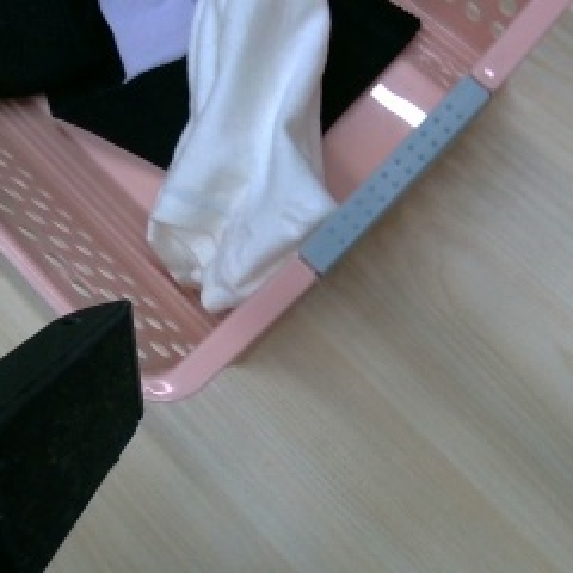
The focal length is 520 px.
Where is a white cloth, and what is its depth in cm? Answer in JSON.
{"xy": [244, 196], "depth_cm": 22.3}
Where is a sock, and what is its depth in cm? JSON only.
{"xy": [17, 46], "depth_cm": 25.2}
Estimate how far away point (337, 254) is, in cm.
15.8
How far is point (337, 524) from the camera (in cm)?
22.5
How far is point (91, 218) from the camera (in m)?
0.252
